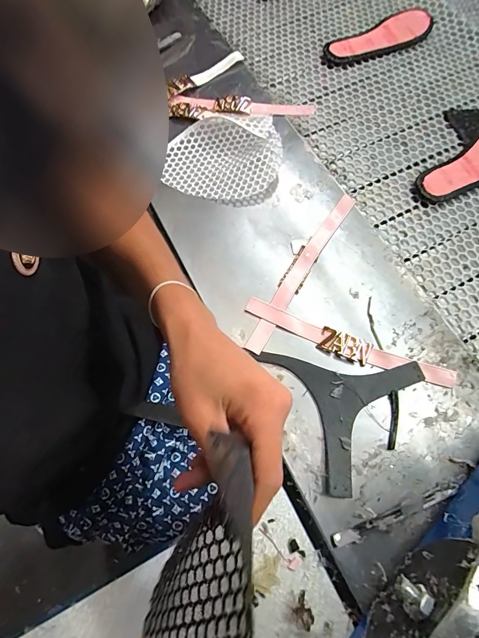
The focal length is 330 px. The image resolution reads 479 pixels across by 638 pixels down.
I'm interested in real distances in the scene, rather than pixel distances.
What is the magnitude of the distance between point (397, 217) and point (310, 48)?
0.375m

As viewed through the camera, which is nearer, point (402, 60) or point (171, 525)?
point (171, 525)

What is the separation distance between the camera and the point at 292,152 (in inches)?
19.44

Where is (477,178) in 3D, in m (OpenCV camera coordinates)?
(0.357, -0.210, 0.496)

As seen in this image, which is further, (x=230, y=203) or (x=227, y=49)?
(x=227, y=49)

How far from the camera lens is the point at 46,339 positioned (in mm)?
280

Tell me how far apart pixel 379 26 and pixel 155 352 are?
69.5 cm

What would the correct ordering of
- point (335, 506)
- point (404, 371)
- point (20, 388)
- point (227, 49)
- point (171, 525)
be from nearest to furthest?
1. point (20, 388)
2. point (335, 506)
3. point (404, 371)
4. point (171, 525)
5. point (227, 49)

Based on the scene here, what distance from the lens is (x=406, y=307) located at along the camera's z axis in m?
0.402

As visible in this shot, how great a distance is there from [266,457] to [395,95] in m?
0.647

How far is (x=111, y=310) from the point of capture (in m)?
0.481

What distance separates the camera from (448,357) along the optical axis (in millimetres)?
381

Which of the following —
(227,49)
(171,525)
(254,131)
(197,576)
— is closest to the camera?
(197,576)

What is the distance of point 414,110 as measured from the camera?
55.3 centimetres

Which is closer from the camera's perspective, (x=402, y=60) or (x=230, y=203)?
(x=230, y=203)

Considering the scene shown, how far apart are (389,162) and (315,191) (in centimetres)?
14.9

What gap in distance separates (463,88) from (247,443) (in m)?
0.703

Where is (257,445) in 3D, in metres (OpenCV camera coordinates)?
(0.010, 0.073, 0.189)

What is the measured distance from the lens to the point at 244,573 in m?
0.163

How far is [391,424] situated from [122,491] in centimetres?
33.9

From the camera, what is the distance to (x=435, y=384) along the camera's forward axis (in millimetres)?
373

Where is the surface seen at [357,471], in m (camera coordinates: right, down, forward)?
(0.125, 0.162, 0.347)

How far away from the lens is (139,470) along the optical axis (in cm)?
43.3
